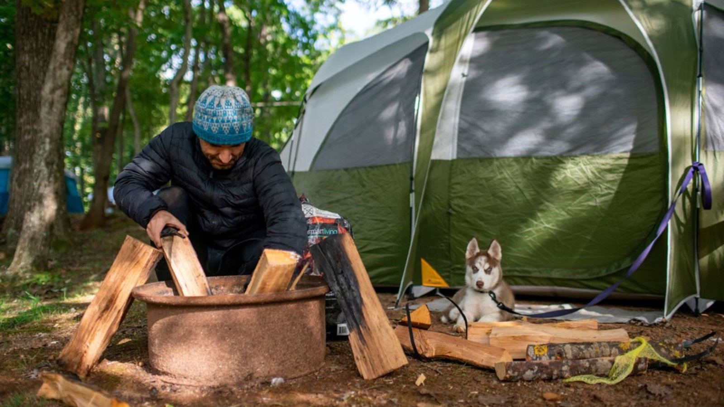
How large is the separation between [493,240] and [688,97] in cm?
181

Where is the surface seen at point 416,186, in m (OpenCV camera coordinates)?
(0.46, -0.14, 4.87)

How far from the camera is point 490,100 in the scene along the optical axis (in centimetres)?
494

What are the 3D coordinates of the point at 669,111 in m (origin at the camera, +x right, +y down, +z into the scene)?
(2.27, -0.68, 4.28)

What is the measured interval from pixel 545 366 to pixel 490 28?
3331 mm

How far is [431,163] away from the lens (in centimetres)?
500

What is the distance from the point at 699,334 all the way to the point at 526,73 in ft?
7.86

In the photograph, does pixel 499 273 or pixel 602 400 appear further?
pixel 499 273

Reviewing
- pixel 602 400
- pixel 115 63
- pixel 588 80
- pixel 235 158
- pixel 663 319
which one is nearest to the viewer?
pixel 602 400

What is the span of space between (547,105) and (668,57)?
0.92m

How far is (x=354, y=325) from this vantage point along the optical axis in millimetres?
2629

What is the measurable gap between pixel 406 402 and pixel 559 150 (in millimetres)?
2996

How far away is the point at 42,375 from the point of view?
2.35 metres

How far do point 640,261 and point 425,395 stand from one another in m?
2.24

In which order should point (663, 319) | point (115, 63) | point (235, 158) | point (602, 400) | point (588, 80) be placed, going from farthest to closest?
1. point (115, 63)
2. point (588, 80)
3. point (663, 319)
4. point (235, 158)
5. point (602, 400)

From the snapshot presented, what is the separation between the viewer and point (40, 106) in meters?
5.73

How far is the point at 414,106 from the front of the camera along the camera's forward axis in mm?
4996

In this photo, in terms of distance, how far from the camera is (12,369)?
279cm

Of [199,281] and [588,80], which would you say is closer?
[199,281]

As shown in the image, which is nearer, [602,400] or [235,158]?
[602,400]

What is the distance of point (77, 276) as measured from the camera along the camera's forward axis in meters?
5.95

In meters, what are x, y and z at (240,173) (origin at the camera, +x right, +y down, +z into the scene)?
(-0.63, -0.15, 3.00)

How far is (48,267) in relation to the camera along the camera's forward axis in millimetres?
5879
